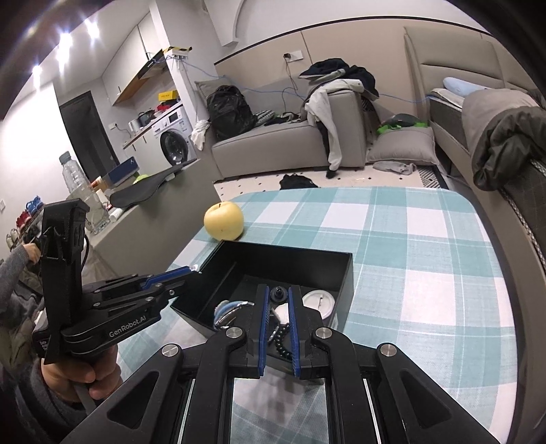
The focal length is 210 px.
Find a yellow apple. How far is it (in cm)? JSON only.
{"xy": [224, 221], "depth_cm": 35.4}
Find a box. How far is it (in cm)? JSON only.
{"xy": [234, 270], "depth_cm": 29.3}
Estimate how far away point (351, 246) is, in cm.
30.0
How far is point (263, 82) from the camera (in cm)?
157.3
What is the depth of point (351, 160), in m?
1.185
